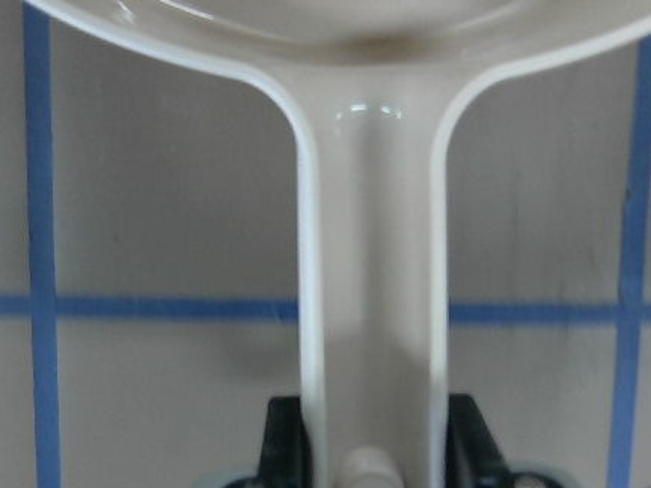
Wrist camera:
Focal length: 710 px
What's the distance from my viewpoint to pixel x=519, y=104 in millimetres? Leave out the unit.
281
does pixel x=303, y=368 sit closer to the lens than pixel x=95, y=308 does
yes
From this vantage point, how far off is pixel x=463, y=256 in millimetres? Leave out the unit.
286
